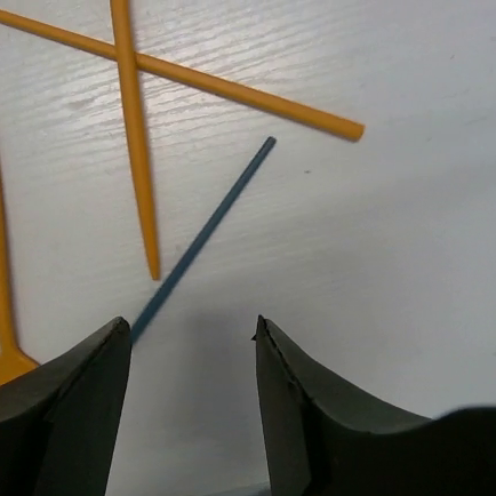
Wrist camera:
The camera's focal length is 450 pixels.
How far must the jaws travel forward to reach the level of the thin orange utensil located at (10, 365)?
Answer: Approximately 25 mm.
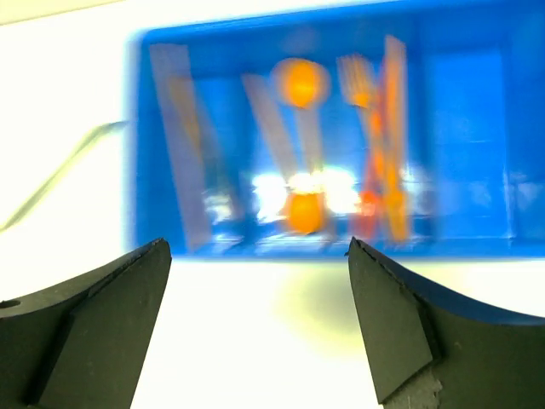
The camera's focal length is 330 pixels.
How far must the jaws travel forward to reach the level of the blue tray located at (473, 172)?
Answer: Approximately 144 mm.
